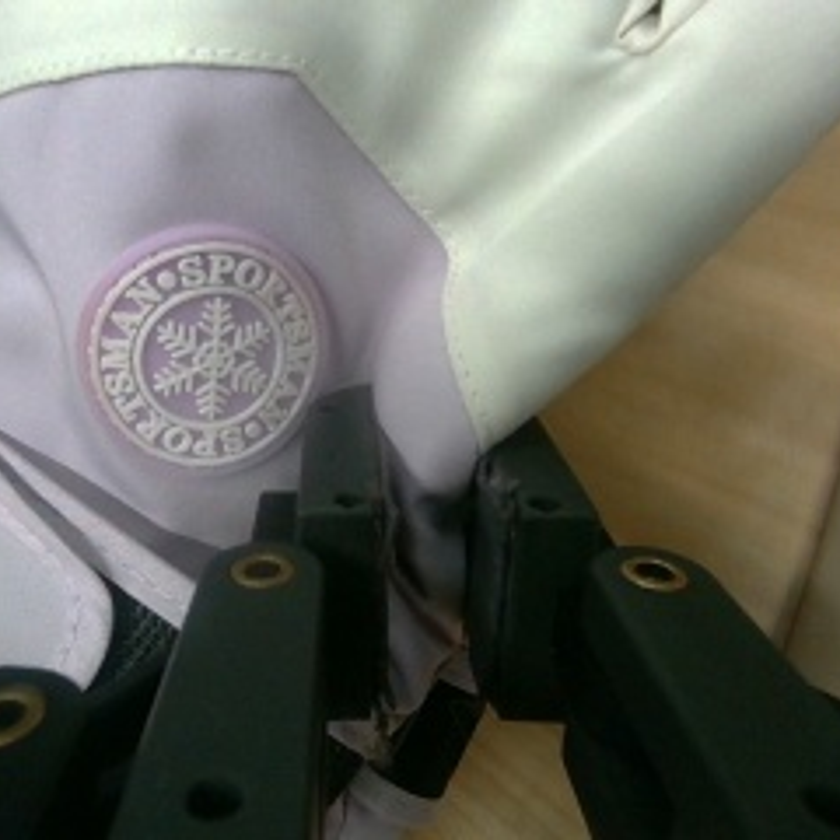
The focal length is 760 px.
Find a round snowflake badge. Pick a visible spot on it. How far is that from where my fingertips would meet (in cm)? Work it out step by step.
Where the fingertips would meet: pixel (398, 463), depth ≈ 11.2 cm
Round snowflake badge: pixel (201, 351), depth ≈ 8.3 cm
Forward = object depth - fingertip depth = 8.3 - 11.2 = -2.9 cm
Right of the fingertips ≈ -2.4 cm
Down from the fingertips ≈ -1.4 cm
Distance = √(forward² + right² + down²) = √((-2.9)² + (-2.4)² + (-1.4)²) = 4.0 cm
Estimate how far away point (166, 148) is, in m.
0.076
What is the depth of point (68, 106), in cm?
7.6
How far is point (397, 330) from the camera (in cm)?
8.8
